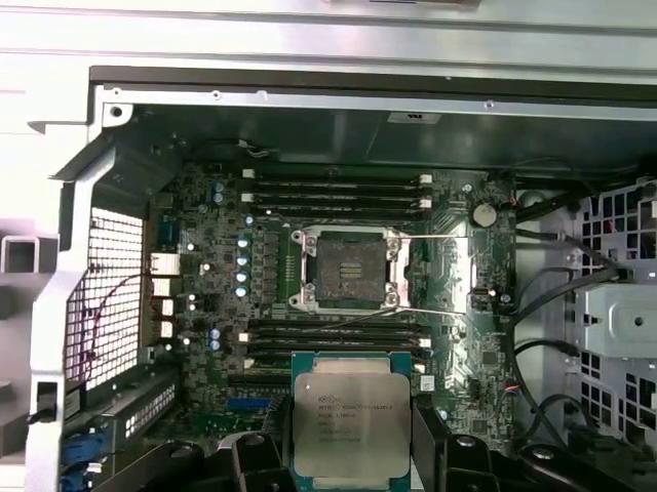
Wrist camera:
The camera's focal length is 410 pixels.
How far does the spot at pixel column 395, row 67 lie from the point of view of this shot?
37.6 cm.
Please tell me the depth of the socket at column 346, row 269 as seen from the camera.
34.8 cm.
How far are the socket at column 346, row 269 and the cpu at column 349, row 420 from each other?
20.4 cm.
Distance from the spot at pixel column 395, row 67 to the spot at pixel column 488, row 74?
8.6 cm.
